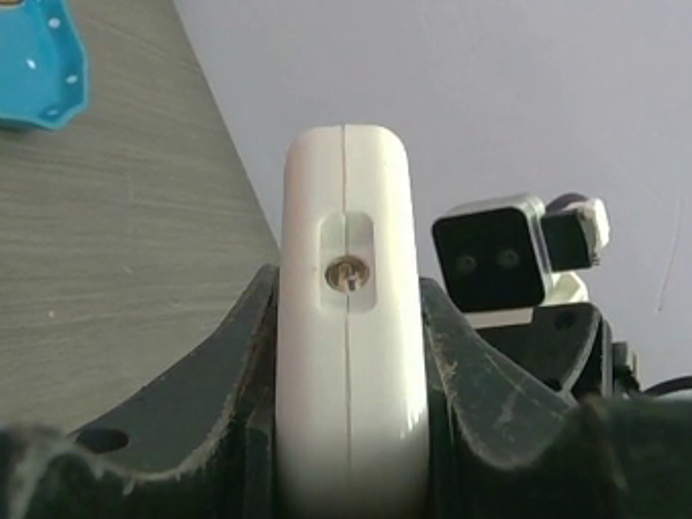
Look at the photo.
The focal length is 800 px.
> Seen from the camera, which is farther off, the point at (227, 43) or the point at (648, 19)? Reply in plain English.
I think the point at (227, 43).
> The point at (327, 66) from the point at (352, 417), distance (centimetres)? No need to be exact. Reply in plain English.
About 80 centimeters, straight-line.
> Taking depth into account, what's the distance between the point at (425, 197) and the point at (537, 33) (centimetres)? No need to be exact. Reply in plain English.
Around 20 centimeters.
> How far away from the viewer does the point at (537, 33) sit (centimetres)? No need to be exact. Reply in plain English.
Looks like 79 centimeters.
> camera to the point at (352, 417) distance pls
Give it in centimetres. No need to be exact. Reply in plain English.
Roughly 9 centimeters from the viewpoint.
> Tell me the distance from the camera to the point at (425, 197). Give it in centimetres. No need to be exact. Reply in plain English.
I'd say 82 centimeters.
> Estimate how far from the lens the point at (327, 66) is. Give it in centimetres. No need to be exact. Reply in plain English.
86 centimeters.
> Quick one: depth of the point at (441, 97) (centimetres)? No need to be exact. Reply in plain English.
82 centimeters from the camera.
